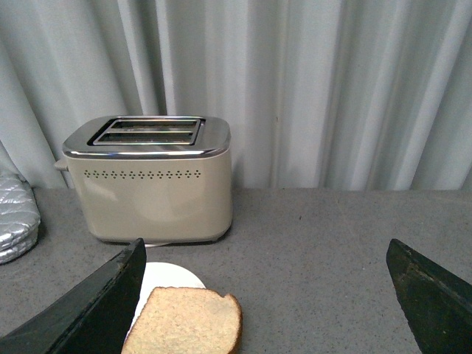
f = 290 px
To center on the bread, the arm must translate left.
The forward offset of the bread from the gripper's fingertips along the gripper's pointing direction is 15 cm.
